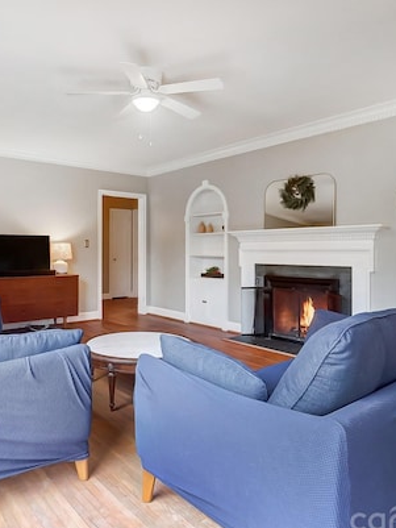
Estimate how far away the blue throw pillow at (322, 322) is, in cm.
285.8
